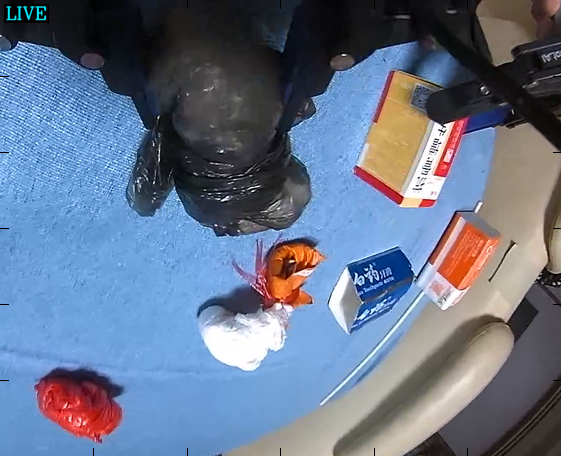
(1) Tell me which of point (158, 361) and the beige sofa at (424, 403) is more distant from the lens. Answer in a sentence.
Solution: In terms of distance to the camera, between point (158, 361) and the beige sofa at (424, 403) the larger belongs to the beige sofa at (424, 403).
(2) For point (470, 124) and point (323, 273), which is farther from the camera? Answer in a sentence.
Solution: Of point (470, 124) and point (323, 273), the one with the larger depth is point (323, 273).
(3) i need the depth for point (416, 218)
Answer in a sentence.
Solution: The camera sees point (416, 218) at a depth of 13.6 in.
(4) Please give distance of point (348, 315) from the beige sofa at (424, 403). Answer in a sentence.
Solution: The 3D distance between point (348, 315) and the beige sofa at (424, 403) comes to 19.0 in.
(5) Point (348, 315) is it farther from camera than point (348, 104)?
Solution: yes
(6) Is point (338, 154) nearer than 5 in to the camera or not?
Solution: no
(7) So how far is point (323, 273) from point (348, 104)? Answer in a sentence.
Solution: The Euclidean distance from point (323, 273) to point (348, 104) measures 6.2 in.
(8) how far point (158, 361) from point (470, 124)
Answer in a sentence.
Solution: The estimated distance from point (470, 124) to point (158, 361) is 12.1 in.
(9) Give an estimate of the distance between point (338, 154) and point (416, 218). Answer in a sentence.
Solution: The distance separating point (338, 154) and point (416, 218) is roughly 7.3 in.
